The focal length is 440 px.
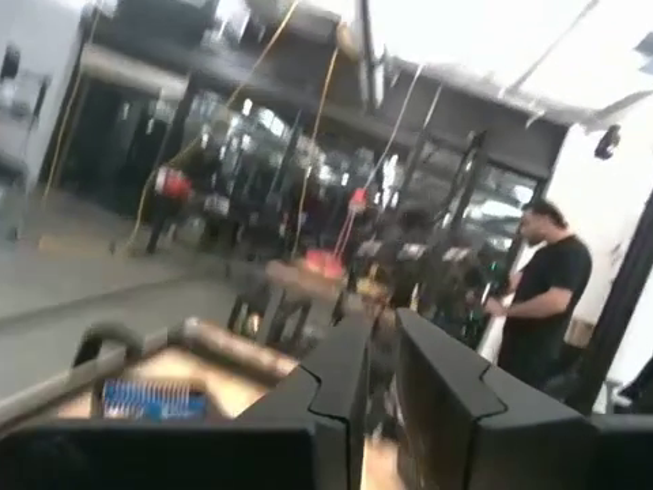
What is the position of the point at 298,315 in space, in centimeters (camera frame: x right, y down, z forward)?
(-19.7, 50.3, 317.5)

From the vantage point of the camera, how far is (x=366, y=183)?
4871 millimetres

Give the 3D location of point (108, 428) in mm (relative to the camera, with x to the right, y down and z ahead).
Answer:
(-17, 15, 35)

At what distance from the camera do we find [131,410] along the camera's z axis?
0.525m

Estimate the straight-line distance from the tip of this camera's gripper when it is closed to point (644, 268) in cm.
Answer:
79.6

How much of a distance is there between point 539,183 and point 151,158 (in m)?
4.316

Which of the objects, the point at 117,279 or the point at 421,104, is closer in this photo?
the point at 117,279

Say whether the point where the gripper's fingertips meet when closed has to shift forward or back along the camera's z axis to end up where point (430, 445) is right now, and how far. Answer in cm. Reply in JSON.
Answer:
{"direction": "back", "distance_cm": 3.3}

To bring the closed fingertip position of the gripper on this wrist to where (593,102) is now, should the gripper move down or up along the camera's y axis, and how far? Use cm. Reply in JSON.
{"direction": "up", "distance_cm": 134.7}

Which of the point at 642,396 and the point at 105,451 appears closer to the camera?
the point at 105,451

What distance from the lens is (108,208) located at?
508.6 cm

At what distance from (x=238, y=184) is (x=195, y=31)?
1738 mm

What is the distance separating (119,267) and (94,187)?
5.155ft

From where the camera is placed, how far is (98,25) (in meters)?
4.926

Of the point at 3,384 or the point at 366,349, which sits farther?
the point at 3,384

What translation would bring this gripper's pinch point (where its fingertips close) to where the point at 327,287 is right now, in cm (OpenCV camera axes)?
(-0.9, 18.2, 196.8)

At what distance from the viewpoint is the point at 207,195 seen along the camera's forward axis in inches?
196.07

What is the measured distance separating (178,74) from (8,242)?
96.31 inches

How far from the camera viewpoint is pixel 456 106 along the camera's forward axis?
15.645 ft

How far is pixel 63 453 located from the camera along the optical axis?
0.118 feet

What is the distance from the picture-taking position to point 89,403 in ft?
1.921

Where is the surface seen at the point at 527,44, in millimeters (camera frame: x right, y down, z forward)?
(1640, -1640, 3526)

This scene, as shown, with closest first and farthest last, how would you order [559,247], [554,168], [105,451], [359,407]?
1. [105,451]
2. [359,407]
3. [559,247]
4. [554,168]

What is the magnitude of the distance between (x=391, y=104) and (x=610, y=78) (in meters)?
2.071

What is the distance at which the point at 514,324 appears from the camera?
2.161 metres

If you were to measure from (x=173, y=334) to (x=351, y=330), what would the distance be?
33.00 inches

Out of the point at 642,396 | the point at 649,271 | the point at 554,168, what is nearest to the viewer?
the point at 649,271
